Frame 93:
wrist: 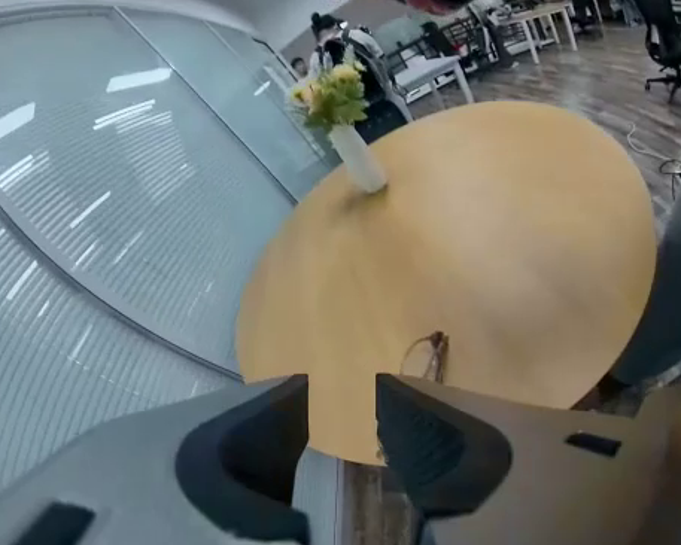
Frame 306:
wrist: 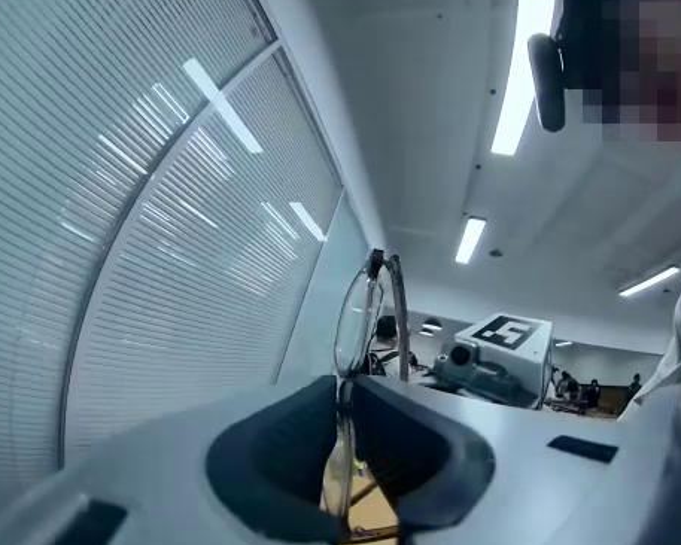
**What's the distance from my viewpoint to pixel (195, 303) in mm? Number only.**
748

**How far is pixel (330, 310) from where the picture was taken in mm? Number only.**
1923

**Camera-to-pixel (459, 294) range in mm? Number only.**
4058

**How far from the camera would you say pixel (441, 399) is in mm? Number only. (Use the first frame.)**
68

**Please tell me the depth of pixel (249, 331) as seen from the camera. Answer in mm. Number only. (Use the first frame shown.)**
522

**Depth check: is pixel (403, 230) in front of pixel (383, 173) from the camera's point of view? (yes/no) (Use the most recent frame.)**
no

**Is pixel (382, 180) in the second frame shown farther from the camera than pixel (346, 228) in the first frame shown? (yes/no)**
yes

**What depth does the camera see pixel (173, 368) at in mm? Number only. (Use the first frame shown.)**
515

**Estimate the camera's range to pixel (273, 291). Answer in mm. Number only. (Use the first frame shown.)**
565

